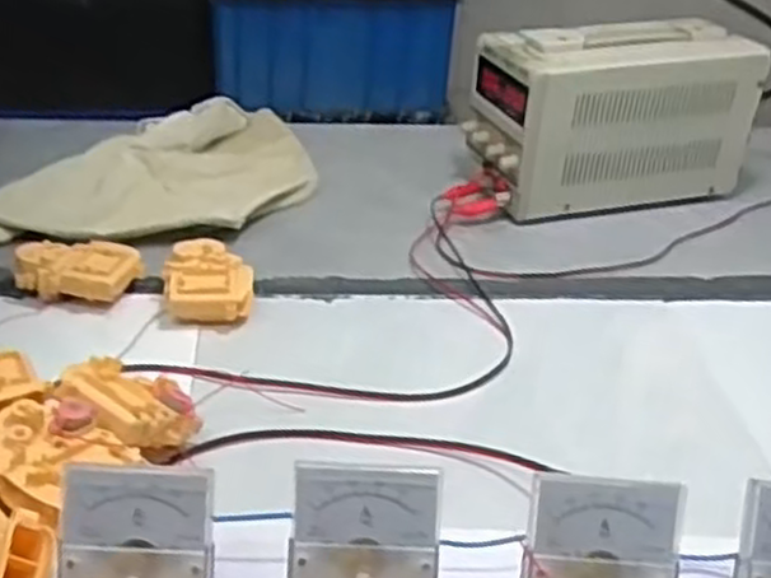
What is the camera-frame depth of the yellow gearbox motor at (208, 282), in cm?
77.7
